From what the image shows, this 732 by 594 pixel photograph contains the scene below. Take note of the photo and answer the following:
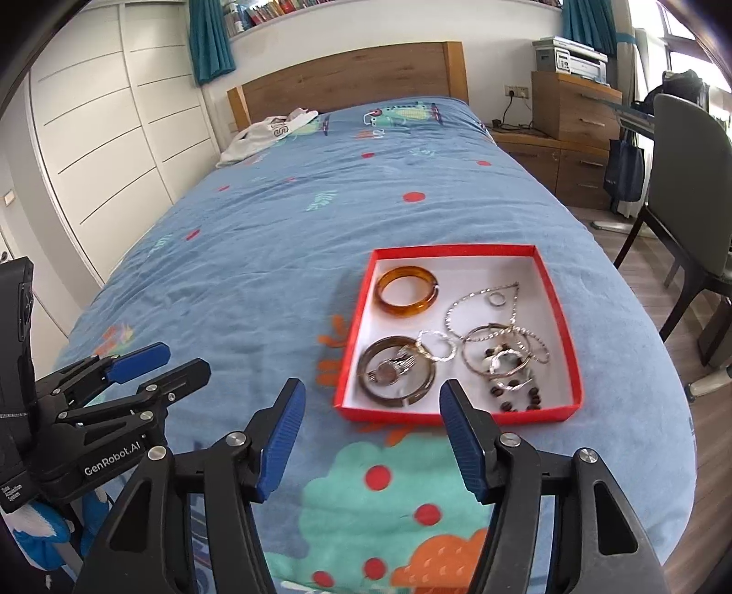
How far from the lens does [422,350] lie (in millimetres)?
269

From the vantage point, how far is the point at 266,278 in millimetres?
394

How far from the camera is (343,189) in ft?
1.975

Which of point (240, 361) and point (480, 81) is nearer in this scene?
point (240, 361)

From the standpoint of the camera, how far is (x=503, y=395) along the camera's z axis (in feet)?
0.726

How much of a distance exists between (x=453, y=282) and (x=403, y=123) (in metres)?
1.127

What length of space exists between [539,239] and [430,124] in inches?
39.71

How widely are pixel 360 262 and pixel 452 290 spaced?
133 millimetres

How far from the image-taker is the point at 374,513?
171 mm

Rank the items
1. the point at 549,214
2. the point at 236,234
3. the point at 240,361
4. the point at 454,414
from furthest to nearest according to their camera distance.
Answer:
the point at 236,234
the point at 549,214
the point at 240,361
the point at 454,414

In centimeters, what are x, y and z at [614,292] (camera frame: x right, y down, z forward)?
(31.8, -2.6, 26.9)

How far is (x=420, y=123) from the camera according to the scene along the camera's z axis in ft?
3.486

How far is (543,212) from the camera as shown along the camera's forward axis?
0.420 meters

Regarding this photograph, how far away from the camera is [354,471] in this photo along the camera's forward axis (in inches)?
7.88

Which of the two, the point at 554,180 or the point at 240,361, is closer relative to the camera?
the point at 240,361

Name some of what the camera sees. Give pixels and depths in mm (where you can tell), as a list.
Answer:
- grey chair [686, 183]
- amber bangle [406, 291]
- blue bedspread [284, 238]: 472 mm
- silver chain [481, 299]
- red box [459, 330]: 279 mm
- dark bangle [396, 373]

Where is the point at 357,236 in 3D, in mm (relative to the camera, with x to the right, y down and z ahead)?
(-23, -119, 435)

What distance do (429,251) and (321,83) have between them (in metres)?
1.710
